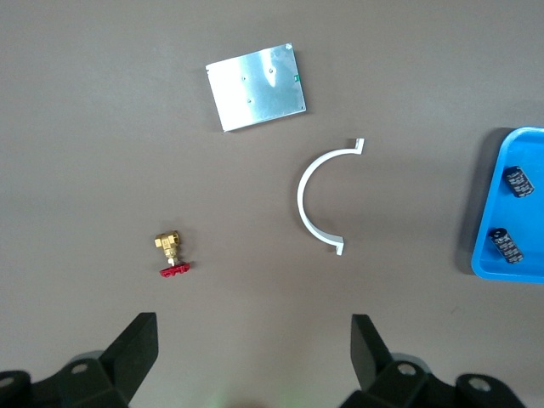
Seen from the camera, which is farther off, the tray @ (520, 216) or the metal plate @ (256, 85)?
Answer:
the tray
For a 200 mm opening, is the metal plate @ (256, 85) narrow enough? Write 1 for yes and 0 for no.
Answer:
1
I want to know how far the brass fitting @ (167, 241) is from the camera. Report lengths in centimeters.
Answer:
56.5 cm
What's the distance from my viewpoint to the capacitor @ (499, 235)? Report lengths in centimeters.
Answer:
55.9 cm
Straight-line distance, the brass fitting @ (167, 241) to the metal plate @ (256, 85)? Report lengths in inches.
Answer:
11.7 in
